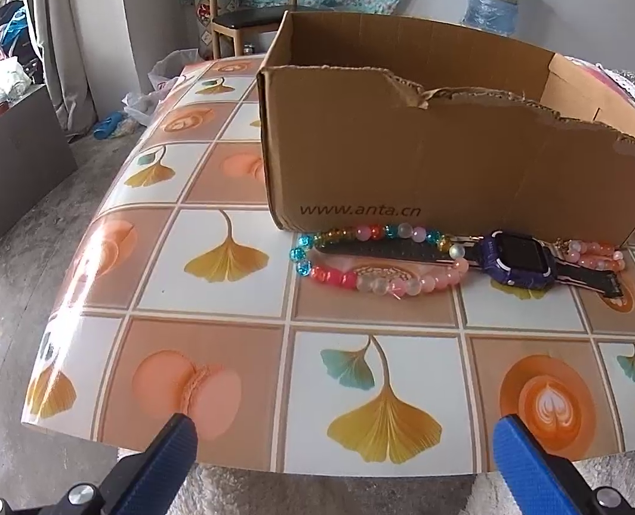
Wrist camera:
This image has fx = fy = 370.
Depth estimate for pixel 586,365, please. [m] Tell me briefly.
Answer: Looks like 0.175 m.
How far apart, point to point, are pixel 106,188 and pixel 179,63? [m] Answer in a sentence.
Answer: I get 0.767 m.
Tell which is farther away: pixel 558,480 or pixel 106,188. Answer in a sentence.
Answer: My answer is pixel 106,188.
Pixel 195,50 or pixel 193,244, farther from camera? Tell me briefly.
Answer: Pixel 195,50, I'd say.
